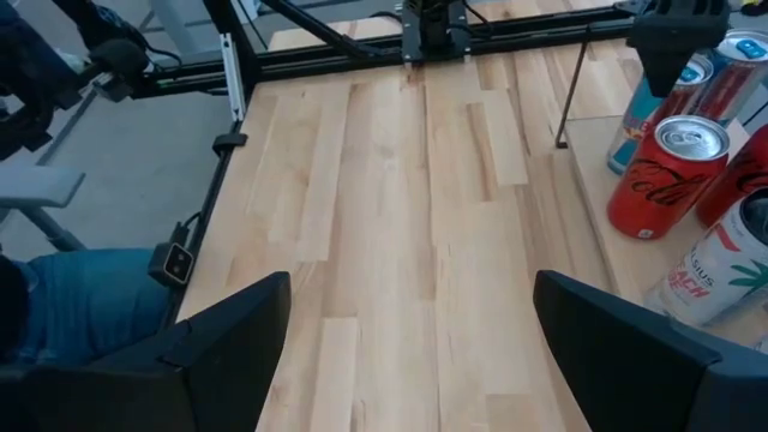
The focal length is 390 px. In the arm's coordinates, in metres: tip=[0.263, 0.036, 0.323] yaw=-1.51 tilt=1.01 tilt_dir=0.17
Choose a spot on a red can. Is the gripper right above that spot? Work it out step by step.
Red can: pixel (681, 156)
Going straight down, the gripper lands: below the image
Error right in the image ≈ 0.213 m
Error up in the image ≈ 0.180 m
Image right, in the arm's axes = (cos(yaw), sin(yaw)) = (cos(-1.51), sin(-1.51)) = (0.061, -0.998)
Image up, in the arm's axes = (-sin(yaw), cos(yaw)) = (0.998, 0.061)
Move = error right × image right + error up × image up = 0.213 × (0.061, -0.998) + 0.180 × (0.998, 0.061) = (0.193, -0.202) m
Goal = tip + move = (0.263, 0.036) + (0.193, -0.202) = (0.456, -0.166) m
Length of the move = √(0.193² + (-0.202)²) = 0.279 m
Lined up (within 0.02 m)? 0.279 ≥ 0.02, so no
